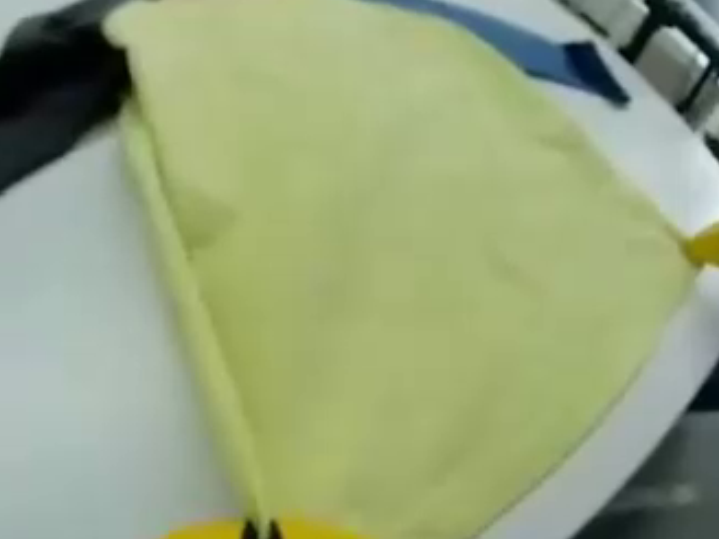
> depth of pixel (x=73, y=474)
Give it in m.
roughly 0.114 m
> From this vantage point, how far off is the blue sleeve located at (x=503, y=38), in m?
roughly 0.424 m
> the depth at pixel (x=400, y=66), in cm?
roughly 29.7 cm
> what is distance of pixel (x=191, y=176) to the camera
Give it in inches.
roughly 7.3 in
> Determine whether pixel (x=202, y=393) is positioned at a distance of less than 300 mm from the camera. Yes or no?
yes
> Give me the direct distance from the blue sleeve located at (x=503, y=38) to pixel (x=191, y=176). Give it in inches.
roughly 15.1 in
